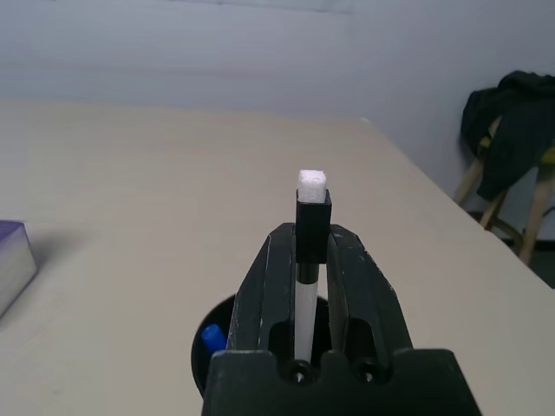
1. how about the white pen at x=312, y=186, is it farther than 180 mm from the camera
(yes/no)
No
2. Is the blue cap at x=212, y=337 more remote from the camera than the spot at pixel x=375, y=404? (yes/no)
Yes
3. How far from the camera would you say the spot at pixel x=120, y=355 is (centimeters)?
In camera coordinates, the spot at pixel x=120, y=355 has a depth of 28.2 cm.
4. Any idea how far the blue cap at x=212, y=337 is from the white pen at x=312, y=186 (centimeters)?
The white pen at x=312, y=186 lies at a distance from the blue cap at x=212, y=337 of about 9.7 cm.
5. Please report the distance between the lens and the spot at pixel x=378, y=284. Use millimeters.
In this image, the depth of the spot at pixel x=378, y=284 is roughly 93 mm.
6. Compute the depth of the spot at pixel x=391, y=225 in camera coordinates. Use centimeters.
The depth of the spot at pixel x=391, y=225 is 49.9 cm.
